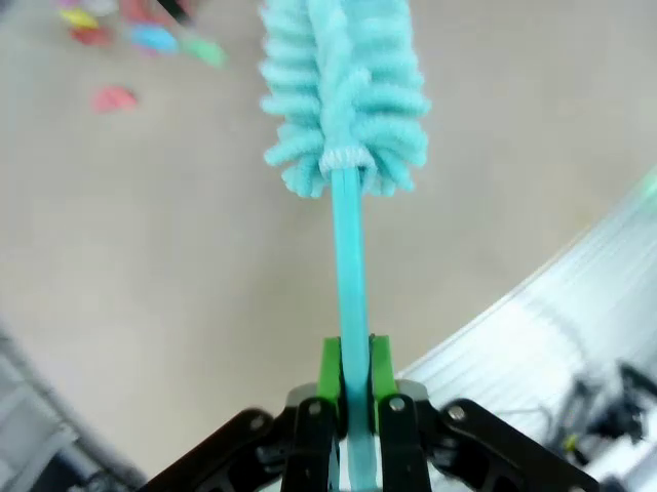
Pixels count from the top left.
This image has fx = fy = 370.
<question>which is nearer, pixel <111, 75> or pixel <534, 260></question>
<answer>Between pixel <111, 75> and pixel <534, 260>, the one closer to the camera is pixel <111, 75>.</answer>
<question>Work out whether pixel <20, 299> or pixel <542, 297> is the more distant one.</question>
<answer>Depth comparison of pixel <20, 299> and pixel <542, 297>: the farther is pixel <542, 297>.</answer>
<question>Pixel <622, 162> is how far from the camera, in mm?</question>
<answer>The range from the camera to pixel <622, 162> is 322 mm.</answer>
